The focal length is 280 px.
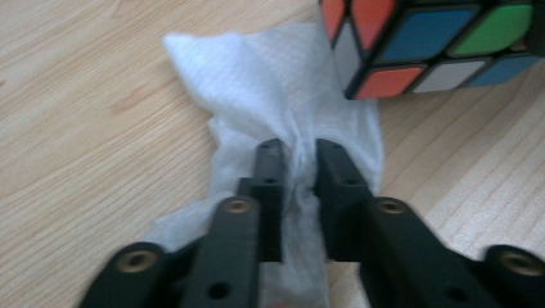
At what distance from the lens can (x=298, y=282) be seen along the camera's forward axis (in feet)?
0.284

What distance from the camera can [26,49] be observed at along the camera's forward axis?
5.81 inches

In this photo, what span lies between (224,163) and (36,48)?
0.131 m

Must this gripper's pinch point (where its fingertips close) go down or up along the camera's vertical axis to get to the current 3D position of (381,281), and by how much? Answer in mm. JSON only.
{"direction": "down", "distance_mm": 18}

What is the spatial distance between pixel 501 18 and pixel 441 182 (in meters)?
0.069

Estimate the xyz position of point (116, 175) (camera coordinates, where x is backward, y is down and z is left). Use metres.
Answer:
(-0.118, 0.009, 0.066)

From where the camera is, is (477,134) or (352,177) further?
(477,134)

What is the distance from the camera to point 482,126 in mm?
119

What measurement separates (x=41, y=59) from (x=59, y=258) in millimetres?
105

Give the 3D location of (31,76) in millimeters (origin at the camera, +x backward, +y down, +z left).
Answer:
(-140, -40, 122)

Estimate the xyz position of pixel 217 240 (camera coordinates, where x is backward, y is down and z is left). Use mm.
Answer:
(-53, 16, 10)

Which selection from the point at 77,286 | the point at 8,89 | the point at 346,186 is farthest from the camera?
the point at 8,89

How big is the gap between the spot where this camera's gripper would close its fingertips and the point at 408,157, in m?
0.047

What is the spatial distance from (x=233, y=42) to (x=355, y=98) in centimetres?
6.7

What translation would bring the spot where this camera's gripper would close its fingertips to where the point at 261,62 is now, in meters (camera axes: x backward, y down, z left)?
(-0.007, -0.047, 0.014)

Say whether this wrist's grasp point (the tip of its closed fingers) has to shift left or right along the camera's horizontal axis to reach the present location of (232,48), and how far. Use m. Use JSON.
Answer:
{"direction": "left", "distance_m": 0.027}

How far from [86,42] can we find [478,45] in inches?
6.79

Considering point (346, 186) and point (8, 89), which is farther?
point (8, 89)

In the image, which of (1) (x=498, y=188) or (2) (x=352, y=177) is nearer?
(2) (x=352, y=177)

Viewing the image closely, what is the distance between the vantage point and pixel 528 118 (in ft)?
0.391

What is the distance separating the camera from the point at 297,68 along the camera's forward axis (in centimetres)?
11.8

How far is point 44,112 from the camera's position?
132 mm

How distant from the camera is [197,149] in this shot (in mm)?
121

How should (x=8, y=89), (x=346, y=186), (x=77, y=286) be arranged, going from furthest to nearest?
(x=8, y=89)
(x=77, y=286)
(x=346, y=186)

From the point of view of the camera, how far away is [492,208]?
0.347 feet

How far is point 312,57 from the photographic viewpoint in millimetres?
119
